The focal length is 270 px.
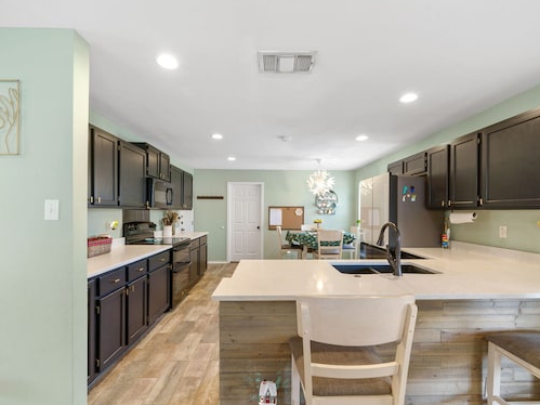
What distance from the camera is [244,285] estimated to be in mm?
1643

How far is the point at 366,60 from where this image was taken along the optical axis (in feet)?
6.35

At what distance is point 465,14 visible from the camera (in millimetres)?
1472

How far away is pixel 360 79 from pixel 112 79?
202 centimetres

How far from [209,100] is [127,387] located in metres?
2.49

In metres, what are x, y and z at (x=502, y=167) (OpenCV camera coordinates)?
(1.88, -0.28, 2.19)

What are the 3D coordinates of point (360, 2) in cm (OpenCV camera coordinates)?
(46, -101, 141)

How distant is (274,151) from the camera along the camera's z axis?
4.83 m

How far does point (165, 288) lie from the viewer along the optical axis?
346 centimetres

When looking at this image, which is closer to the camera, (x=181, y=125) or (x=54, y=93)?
(x=54, y=93)

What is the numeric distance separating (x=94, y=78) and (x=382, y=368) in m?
2.80

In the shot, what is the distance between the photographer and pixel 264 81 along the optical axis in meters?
2.27

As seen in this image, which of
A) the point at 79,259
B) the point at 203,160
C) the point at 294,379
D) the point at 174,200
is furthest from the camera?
the point at 203,160

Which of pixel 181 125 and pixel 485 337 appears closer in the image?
pixel 485 337

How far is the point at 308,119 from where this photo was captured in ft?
10.5

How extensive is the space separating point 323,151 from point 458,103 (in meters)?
2.32

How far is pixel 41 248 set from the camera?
65.3 inches

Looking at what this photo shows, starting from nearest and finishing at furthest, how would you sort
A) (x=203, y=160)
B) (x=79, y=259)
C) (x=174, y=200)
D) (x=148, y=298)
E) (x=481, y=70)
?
(x=79, y=259) < (x=481, y=70) < (x=148, y=298) < (x=174, y=200) < (x=203, y=160)

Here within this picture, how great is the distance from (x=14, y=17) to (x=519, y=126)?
335cm

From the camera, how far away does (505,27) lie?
157cm

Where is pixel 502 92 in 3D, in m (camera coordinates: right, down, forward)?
(2.07, -0.97, 2.42)

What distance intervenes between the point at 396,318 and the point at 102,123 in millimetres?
3489

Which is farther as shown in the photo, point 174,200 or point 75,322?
point 174,200
